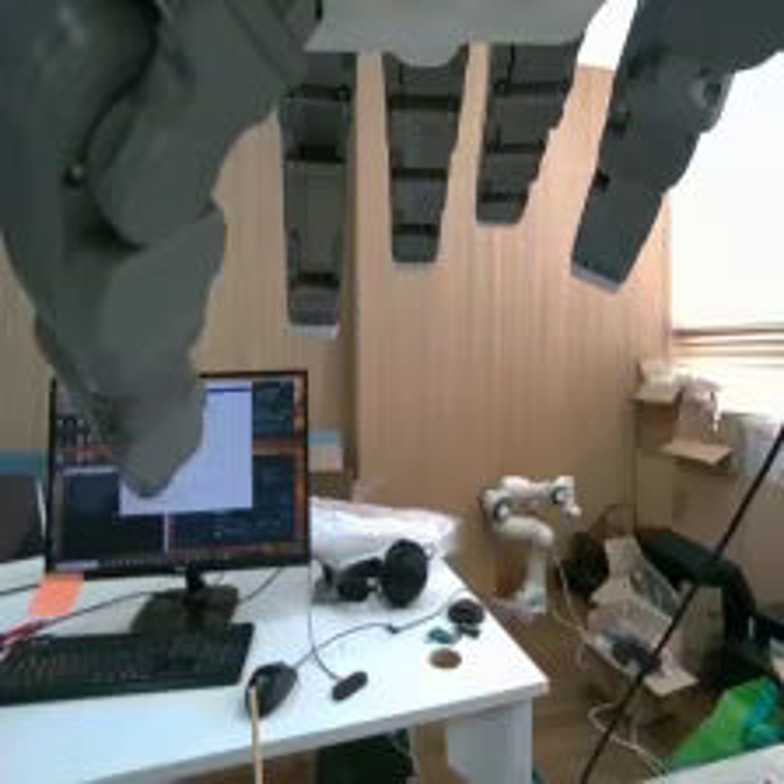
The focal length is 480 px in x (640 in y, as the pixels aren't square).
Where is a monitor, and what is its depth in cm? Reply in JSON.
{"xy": [239, 502], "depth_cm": 103.0}
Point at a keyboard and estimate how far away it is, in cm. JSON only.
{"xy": [92, 666], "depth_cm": 83.9}
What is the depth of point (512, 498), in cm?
268.1
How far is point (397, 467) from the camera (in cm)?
265.5
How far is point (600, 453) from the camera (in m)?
3.110
